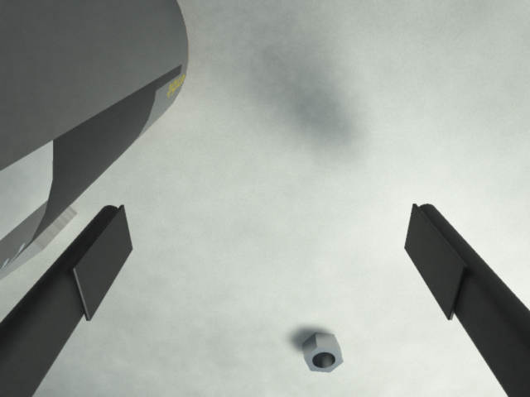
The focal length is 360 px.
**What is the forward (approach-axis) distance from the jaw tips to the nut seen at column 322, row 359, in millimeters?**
Something like 31 millimeters.

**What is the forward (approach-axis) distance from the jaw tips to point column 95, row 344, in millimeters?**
Something like 34 millimeters.

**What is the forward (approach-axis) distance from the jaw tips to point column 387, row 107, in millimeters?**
Something like 33 millimeters.

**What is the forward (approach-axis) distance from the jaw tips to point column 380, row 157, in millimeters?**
Something like 33 millimeters.

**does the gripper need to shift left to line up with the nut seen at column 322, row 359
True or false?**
false

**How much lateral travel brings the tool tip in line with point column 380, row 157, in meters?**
Just about 0.05 meters to the right.

